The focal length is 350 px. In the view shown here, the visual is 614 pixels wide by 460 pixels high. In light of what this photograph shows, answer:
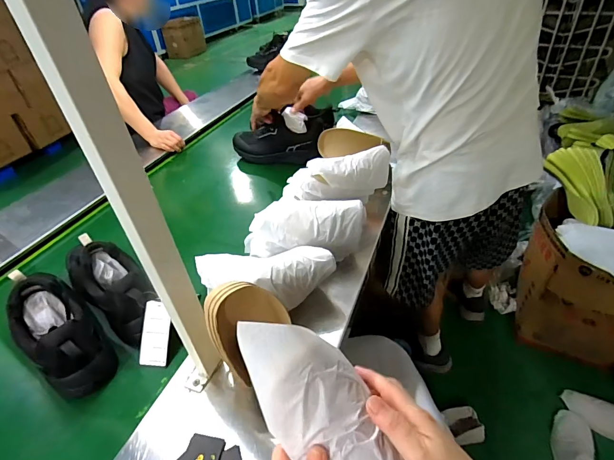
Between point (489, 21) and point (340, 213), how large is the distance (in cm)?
40.0

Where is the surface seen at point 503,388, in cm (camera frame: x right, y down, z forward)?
(67.4, 54.5, 120.2)

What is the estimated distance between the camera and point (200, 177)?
4.157 feet

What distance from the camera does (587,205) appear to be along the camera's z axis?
1202 mm

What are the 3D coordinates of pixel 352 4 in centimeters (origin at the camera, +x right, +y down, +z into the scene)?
(7.4, -37.1, 57.8)

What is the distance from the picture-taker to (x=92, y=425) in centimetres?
54.1

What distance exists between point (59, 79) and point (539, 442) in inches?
56.45

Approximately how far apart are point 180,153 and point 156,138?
0.09 meters

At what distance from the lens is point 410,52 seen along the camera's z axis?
1.971ft

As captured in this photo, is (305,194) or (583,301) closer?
(305,194)

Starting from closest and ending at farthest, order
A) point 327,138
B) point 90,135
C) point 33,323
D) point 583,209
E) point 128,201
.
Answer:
point 90,135 < point 128,201 < point 33,323 < point 327,138 < point 583,209

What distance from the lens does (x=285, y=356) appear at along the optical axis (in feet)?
1.06

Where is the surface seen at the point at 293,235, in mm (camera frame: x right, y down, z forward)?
(-27, 12, 679)

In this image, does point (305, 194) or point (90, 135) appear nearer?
point (90, 135)

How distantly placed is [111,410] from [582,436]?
1288 millimetres

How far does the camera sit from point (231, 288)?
0.46 metres

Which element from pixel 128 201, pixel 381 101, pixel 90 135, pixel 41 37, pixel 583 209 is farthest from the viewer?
pixel 583 209

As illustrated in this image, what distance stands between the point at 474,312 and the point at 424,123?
0.96m

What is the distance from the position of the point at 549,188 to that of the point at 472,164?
3.843 ft

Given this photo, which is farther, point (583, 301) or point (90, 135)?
point (583, 301)

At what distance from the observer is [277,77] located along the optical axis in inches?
28.91

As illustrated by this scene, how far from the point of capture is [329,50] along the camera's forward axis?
64.0 centimetres

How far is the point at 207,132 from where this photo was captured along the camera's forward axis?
1366mm
